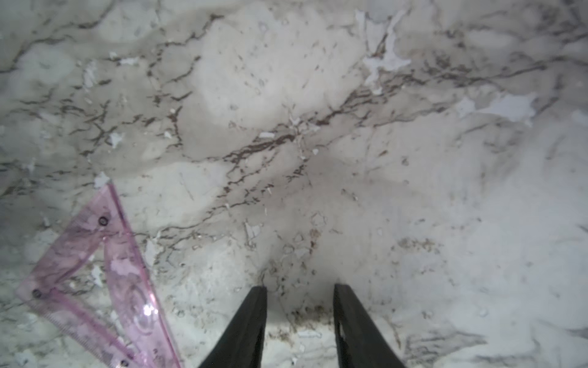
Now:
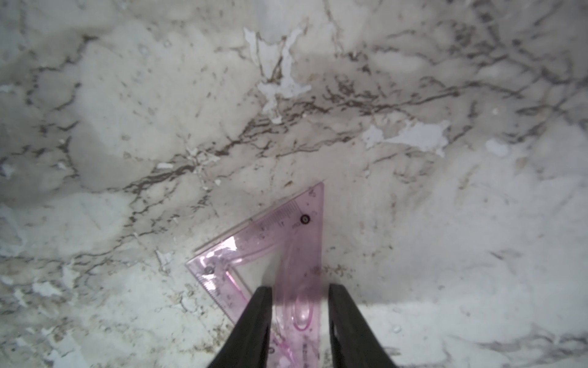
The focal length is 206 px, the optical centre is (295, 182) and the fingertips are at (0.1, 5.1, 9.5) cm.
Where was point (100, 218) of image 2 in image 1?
[195, 188]
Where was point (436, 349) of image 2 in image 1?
[524, 337]
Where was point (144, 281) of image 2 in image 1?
[227, 256]
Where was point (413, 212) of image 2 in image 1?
[502, 183]
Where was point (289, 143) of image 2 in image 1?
[387, 114]
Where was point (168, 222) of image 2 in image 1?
[262, 192]
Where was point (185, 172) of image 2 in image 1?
[285, 142]
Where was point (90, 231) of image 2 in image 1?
[182, 201]
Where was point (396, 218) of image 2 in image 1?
[485, 188]
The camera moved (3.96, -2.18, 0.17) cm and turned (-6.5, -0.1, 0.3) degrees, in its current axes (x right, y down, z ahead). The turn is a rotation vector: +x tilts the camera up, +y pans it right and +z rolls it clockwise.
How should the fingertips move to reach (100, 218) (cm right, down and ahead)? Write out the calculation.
Match in image 1: (195, 188)
Lens distortion: small
Corrected for the turn = (195, 188) rotated by (6.5, 0.1, -0.3) degrees = (195, 165)
Shift in x = 195 − 100 = 95 px
Pixels from centre = 195 − 295 = -100 px
Depth = (focal length × move right − pixels from centre × move ahead) / shift = (206 × 3.96 − (-100) × 0.17) / 95 = (815.76 − (-17)) / 95 = 832.76 / 95 = 8.8 cm
Right of the camera = (x − centre x) × depth / focal length = (100 − 295) × 8.8 / 206 = -8.3 cm
Down from the camera = (y − centre y) × depth / focal length = (218 − 182) × 8.8 / 206 = 1.5 cm
From the fingertips = (right, down, depth) − fingertips = (-8.3, 1.5, 8.8) − (0.1, 5.1, 9.5) = (-8.4, -3.6, -0.7) cm
If I closed now, would that point be between the fingertips? no
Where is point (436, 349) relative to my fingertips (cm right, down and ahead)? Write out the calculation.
Match in image 1: (524, 337)
Lens distortion: small
Corrected for the turn = (524, 337) rotated by (6.5, 0.1, -0.3) degrees = (509, 302)
Shift in x = 509 − 436 = 73 px
Pixels from centre = 509 − 295 = 214 px
Depth = (focal length × move right − pixels from centre × move ahead) / shift = (206 × 3.96 − 214 × 0.17) / 73 = (815.76 − 36.38) / 73 = 779.38 / 73 = 10.7 cm
Right of the camera ≈ 7.3 cm
Down from the camera ≈ 8.1 cm
From the fingertips = (right, down, depth) − fingertips = (7.3, 8.1, 10.7) − (0.1, 5.1, 9.5) = (7.2, 3.0, 1.2) cm
If I closed now, would that point be between the fingertips? no
